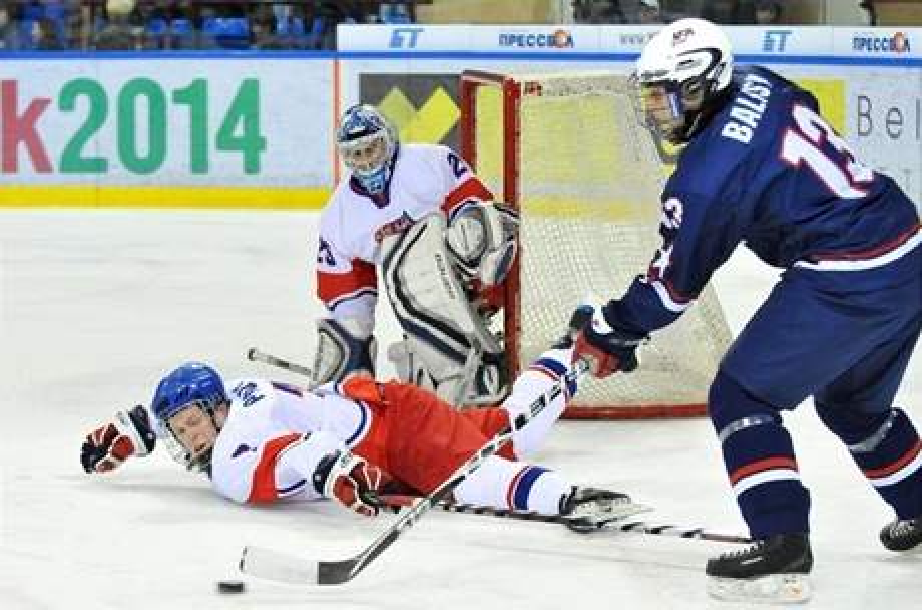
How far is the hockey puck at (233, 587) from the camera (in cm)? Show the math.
Opposite edges: (217, 586), (245, 586)
True size ~ 4.6 cm
Apparent size = 245 - 217 = 28 px
Focal length ~ 4670 px
Distance = focal length * true size / apparent size = 4670 * 4.6 / 28 = 767.2 cm
